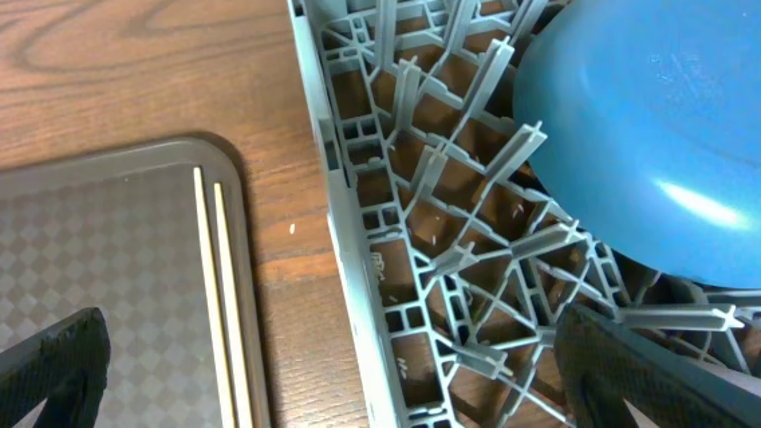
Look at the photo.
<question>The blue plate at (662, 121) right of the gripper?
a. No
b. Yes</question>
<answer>b.</answer>
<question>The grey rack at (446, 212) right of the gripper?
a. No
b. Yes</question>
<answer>b.</answer>
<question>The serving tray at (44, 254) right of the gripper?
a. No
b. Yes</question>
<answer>a.</answer>
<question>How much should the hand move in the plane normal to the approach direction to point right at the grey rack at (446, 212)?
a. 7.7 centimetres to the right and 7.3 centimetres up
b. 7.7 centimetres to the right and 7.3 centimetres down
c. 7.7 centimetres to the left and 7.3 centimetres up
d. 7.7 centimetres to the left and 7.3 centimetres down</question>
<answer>b.</answer>
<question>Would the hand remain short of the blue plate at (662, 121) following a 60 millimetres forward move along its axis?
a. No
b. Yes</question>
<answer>b.</answer>
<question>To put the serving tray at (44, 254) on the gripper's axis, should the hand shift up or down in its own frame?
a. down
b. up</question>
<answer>a.</answer>
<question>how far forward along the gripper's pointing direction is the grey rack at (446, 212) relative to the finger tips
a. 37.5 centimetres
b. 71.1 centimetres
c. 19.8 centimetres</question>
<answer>c.</answer>
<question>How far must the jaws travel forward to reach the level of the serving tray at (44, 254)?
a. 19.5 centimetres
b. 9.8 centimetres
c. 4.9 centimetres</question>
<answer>a.</answer>
